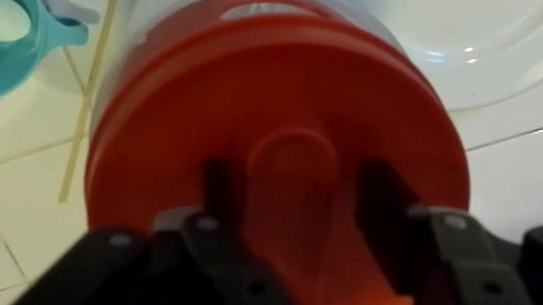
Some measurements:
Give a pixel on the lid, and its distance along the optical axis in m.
[193, 105], 0.155 meters
